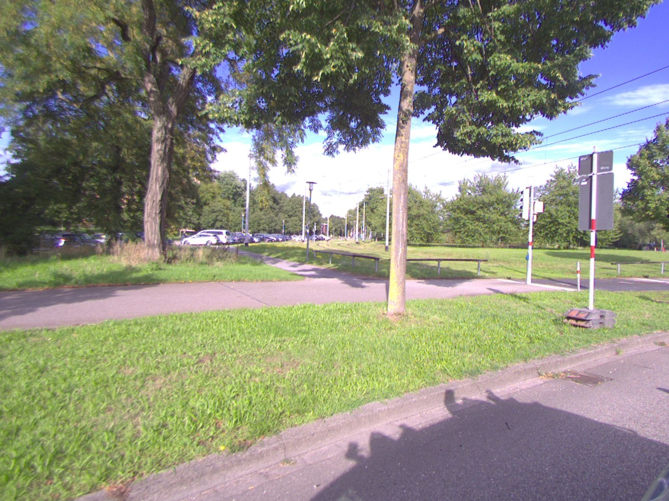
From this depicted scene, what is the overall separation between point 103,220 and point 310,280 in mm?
15288

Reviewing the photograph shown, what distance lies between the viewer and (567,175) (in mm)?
48511

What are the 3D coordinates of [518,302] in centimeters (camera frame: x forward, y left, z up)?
(954, -429, -116)

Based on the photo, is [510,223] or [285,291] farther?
[510,223]

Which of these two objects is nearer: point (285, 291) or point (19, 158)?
point (285, 291)

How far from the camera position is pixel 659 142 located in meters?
22.3

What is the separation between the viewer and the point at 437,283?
13509mm

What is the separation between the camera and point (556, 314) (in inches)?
313

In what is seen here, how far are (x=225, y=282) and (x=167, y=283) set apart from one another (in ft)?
4.62

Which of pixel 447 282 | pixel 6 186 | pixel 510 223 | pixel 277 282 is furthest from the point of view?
pixel 510 223

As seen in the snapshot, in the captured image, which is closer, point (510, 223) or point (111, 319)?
point (111, 319)

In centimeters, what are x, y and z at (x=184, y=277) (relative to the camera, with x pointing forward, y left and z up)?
(1131, 395, -67)

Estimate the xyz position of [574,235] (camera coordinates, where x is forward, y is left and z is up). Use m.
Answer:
(45.59, -26.98, 1.57)

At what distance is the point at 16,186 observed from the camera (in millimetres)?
17257

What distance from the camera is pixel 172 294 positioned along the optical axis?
9.20 m

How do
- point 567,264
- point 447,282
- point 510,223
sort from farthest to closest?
point 510,223 > point 567,264 > point 447,282

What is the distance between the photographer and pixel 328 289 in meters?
11.0

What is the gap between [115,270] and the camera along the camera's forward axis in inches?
447

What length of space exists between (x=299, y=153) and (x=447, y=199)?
43.9 meters

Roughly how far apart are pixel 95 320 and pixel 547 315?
7657mm

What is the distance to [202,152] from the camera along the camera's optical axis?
2032cm

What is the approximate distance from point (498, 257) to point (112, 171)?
2576 centimetres

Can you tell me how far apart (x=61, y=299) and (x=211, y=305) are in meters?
2.81
